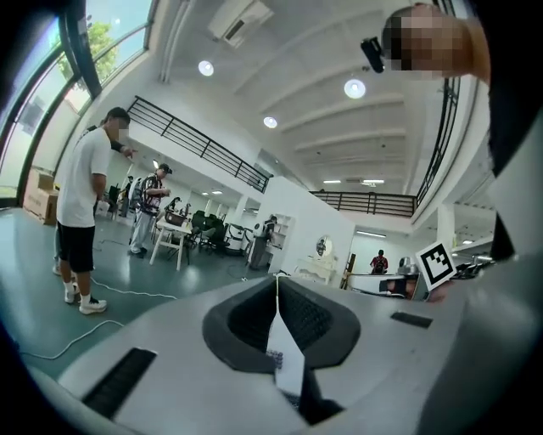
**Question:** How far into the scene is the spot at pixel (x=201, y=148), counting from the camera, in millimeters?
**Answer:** Estimated at 3801 mm.

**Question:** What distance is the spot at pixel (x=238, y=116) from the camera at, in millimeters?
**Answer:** Somewhere near 4437 mm.

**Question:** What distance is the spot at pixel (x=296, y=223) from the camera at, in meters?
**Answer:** Estimated at 4.104 m.

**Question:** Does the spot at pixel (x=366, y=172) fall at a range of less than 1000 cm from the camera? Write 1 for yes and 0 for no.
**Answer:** 1

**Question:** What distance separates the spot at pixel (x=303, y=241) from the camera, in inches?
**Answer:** The camera is 147.6 in from the spot at pixel (x=303, y=241).

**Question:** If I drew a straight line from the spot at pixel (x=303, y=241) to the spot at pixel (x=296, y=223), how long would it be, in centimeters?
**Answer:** Best guess: 64.5 cm.

